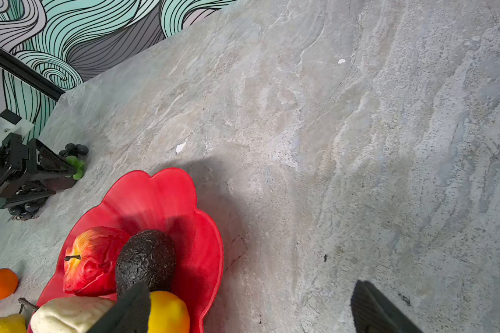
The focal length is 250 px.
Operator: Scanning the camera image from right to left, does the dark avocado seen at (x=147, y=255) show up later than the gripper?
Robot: yes
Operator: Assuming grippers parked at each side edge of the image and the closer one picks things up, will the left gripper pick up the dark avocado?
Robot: yes
